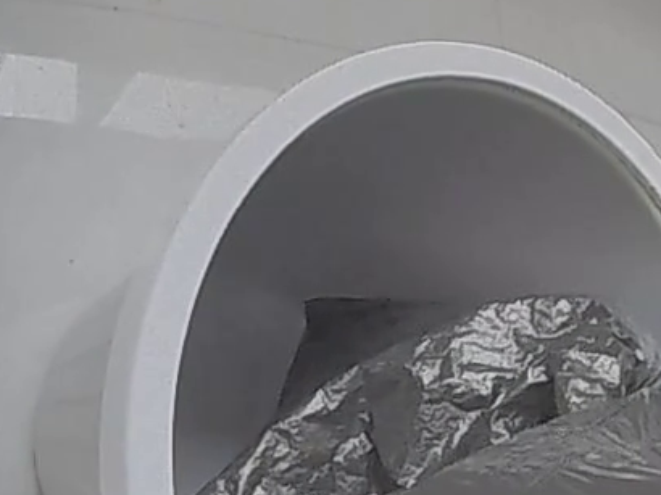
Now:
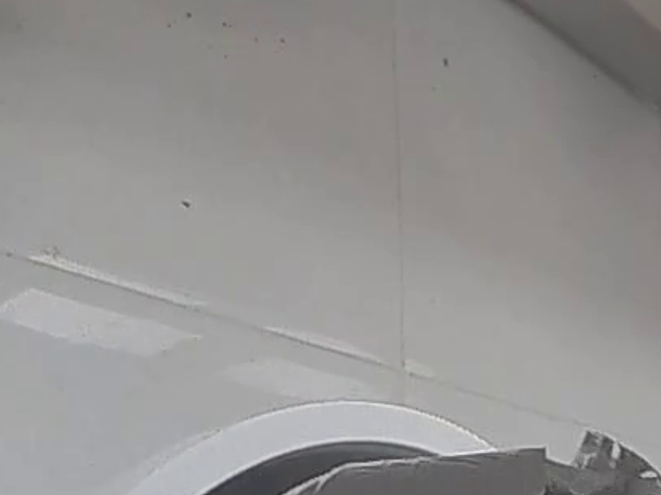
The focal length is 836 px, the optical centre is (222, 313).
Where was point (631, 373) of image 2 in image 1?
out of view
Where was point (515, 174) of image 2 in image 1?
out of view
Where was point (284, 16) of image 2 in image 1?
out of view
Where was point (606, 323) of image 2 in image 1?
out of view
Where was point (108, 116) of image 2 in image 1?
out of view
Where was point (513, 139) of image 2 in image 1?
out of view
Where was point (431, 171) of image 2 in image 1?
out of view
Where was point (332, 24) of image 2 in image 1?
out of view
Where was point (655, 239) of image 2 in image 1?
out of view
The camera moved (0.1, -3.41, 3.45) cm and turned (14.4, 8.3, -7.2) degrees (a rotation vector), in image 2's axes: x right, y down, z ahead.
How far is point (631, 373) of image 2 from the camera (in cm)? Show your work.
Match in image 1: out of view, so can't triangulate
Estimated depth ≈ 76.8 cm
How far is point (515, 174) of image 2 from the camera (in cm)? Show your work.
Match in image 1: out of view, so can't triangulate
Estimated depth ≈ 74.2 cm
